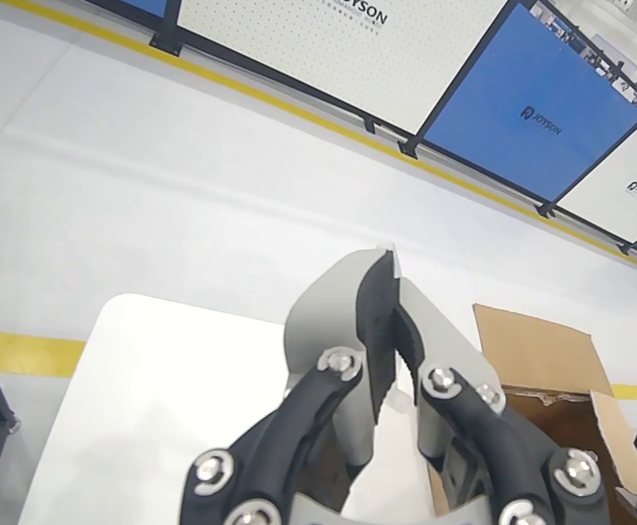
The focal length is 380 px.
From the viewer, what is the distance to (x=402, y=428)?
1.831ft

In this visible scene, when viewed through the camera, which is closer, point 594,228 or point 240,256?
point 240,256

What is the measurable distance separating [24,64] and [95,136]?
0.468 metres

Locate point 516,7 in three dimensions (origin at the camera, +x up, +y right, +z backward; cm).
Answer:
(136.9, 103.2, -185.4)

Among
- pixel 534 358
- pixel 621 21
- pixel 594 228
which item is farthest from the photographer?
pixel 621 21

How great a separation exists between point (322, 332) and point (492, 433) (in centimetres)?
5.0

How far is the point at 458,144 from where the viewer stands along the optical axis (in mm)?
2485

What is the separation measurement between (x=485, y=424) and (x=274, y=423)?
0.045 m

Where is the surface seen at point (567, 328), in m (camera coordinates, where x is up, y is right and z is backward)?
(-0.116, 0.433, -0.587)

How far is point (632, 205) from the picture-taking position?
2.753 meters

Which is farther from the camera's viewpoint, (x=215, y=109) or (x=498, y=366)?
(x=215, y=109)

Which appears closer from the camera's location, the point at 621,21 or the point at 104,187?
the point at 104,187

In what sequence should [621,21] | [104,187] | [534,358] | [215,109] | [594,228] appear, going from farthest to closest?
[621,21] > [594,228] > [215,109] > [104,187] > [534,358]

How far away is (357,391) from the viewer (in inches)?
3.50

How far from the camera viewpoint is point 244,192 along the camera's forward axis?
1657mm

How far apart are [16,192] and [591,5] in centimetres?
560.2

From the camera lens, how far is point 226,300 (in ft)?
4.254

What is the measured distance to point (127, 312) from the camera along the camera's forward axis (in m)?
0.507

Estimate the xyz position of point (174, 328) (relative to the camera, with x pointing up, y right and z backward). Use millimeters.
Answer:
(-86, -184, -515)

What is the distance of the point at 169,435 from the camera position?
435 mm

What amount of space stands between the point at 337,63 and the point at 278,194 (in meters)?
0.929

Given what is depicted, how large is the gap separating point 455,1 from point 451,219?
114.4 centimetres

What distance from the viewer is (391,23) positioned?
6.380ft
